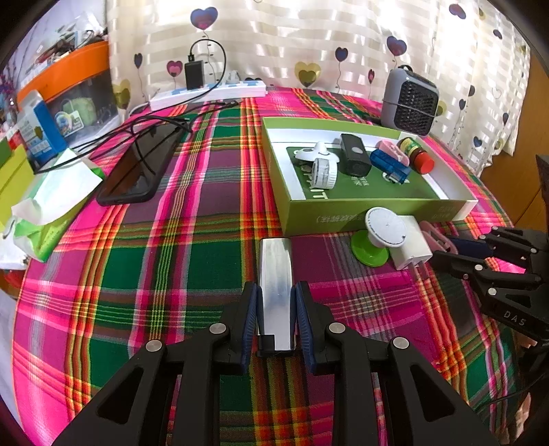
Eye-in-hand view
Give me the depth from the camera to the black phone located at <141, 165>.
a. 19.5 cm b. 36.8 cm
a
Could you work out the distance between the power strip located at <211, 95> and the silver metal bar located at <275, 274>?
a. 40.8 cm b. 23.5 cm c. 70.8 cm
a
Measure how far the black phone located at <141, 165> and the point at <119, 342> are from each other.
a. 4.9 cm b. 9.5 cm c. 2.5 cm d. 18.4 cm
d
